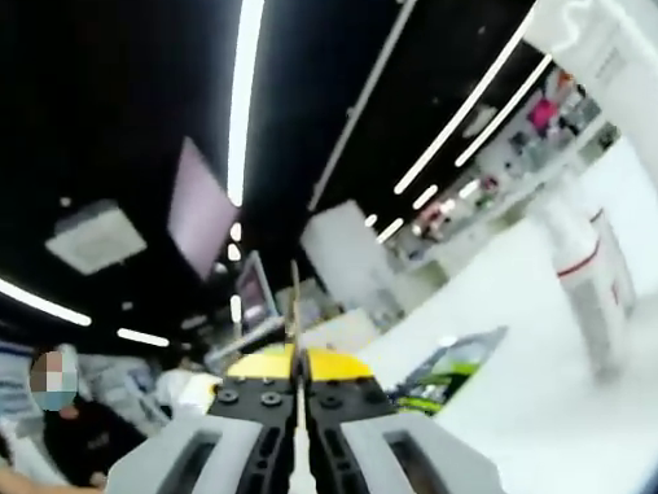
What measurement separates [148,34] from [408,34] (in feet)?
8.19

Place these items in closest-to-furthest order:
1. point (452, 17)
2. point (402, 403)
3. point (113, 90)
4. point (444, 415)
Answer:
1. point (444, 415)
2. point (402, 403)
3. point (113, 90)
4. point (452, 17)

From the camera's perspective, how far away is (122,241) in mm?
2382

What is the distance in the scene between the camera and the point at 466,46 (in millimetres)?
2631

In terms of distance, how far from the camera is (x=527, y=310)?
0.26 meters

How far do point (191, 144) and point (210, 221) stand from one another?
0.29m

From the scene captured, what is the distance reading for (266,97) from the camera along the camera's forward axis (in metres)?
2.36

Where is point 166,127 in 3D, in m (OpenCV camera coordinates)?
(-1.384, -1.015, 1.907)

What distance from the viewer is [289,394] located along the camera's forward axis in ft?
0.25

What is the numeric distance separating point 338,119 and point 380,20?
139.6cm

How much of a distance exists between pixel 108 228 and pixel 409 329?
110.58 inches

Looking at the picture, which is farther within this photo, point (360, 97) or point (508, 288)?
point (360, 97)

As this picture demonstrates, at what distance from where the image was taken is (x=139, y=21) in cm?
99.4

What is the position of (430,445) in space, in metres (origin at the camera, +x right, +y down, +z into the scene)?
(0.026, 0.048, 0.051)

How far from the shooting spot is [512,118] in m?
3.74

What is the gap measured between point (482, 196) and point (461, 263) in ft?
8.20

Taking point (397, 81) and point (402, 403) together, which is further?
point (397, 81)

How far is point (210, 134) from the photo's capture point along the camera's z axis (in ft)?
7.39

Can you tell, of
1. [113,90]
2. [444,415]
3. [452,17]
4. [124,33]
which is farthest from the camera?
[452,17]

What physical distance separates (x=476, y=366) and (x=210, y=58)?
2.29m

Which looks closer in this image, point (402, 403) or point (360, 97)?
point (402, 403)

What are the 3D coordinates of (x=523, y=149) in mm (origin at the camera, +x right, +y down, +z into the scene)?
(3420, -1574, 3670)

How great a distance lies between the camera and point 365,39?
214.9cm
